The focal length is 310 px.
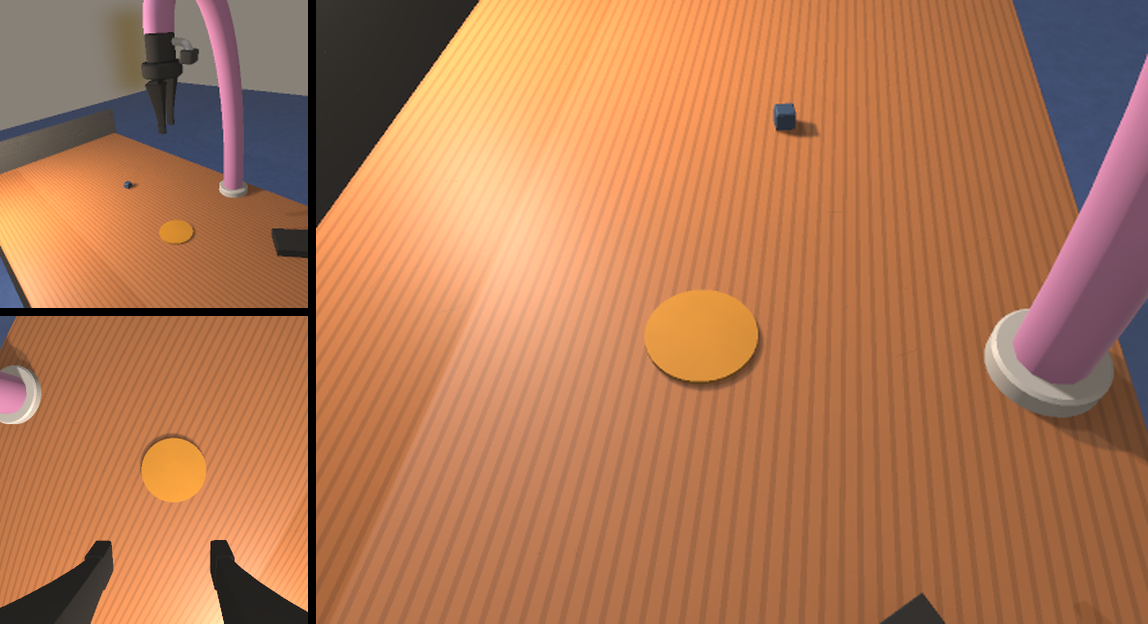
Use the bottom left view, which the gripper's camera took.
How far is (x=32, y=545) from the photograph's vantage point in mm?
477

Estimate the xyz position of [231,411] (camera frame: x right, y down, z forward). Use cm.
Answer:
(10.8, -8.1, 42.4)

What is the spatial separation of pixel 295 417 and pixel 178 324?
216mm

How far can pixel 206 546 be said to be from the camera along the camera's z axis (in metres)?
0.452

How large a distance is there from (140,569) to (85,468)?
0.175 meters

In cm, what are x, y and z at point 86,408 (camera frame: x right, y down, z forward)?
(-9.8, -8.9, 44.1)

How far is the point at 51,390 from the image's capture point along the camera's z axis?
0.442 metres

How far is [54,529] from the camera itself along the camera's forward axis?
0.469m

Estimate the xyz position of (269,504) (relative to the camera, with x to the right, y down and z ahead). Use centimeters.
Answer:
(16.9, 5.1, 43.6)

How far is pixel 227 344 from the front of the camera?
0.412m

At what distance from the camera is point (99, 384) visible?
0.435 metres

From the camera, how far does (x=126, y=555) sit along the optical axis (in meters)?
0.464

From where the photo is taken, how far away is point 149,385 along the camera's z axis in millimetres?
430

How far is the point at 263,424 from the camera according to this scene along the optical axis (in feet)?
1.385
